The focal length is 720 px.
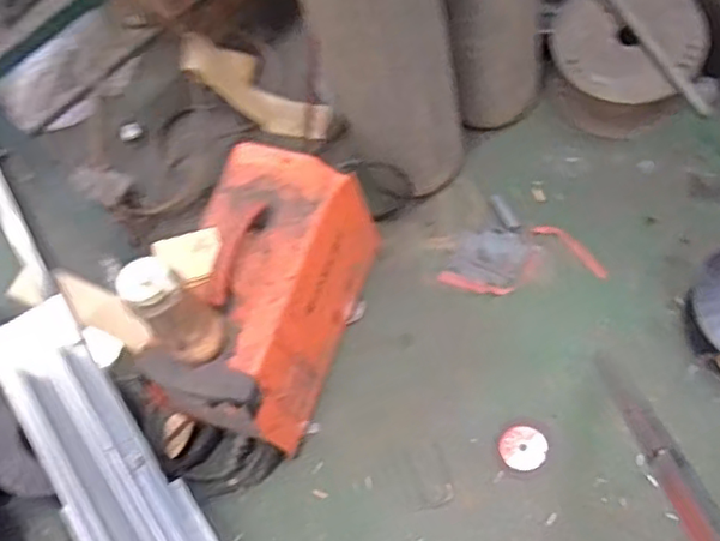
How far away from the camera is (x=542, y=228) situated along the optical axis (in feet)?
4.720

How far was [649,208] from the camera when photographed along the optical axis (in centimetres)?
141.5

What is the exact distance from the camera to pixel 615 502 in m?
1.205

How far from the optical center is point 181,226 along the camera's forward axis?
162.2 centimetres

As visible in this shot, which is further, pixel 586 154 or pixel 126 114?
pixel 126 114

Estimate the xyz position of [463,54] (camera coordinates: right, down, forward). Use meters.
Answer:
(0.188, -0.375, 1.310)

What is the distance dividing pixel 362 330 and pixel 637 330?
536mm

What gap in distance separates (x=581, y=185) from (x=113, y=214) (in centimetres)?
94.9

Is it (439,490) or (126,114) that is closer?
(439,490)

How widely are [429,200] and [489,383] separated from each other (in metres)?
0.393

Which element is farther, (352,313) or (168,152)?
(168,152)

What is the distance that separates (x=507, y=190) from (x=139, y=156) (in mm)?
789

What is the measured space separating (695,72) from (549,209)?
0.379m

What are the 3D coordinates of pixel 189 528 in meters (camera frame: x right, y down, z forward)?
(-0.278, 0.427, 1.188)

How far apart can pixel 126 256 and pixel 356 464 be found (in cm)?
65.4

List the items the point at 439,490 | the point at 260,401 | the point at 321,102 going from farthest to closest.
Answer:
the point at 321,102 > the point at 439,490 > the point at 260,401

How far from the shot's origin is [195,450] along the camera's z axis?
1.366 meters

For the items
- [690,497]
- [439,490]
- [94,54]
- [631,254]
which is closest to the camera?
[690,497]

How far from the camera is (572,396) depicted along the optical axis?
128.6cm

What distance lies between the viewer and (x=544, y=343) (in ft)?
4.395

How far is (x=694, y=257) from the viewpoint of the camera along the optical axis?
4.473 feet

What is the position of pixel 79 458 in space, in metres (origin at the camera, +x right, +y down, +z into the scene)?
(-0.459, 0.316, 1.231)

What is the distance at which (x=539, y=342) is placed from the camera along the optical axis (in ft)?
4.403
